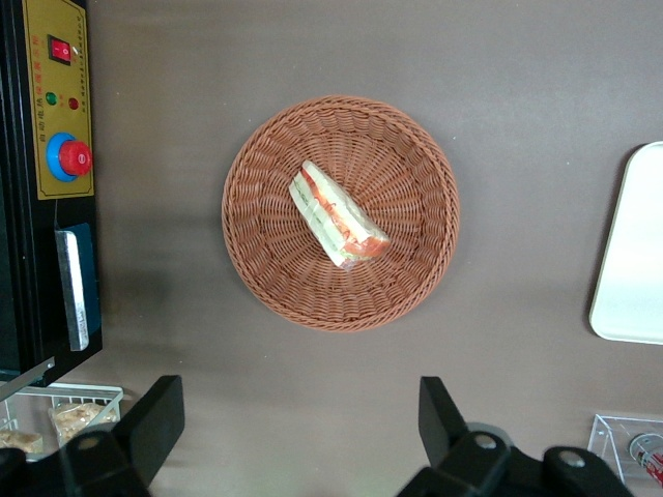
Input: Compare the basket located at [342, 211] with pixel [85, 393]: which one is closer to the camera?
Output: The basket located at [342, 211] is in front.
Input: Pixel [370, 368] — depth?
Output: Pixel [370, 368] sits about 60.3 cm away.
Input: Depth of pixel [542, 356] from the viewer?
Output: Close to 57.8 cm.
